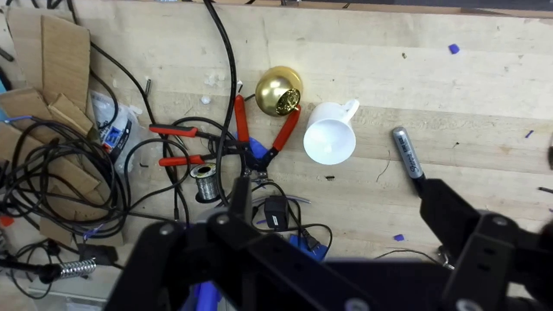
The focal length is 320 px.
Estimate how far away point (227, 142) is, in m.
0.543
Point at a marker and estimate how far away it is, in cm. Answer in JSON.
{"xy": [400, 135], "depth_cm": 49.3}
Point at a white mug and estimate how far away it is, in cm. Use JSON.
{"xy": [329, 137], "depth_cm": 44.6}
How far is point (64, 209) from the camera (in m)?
0.640
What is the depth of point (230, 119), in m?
0.525
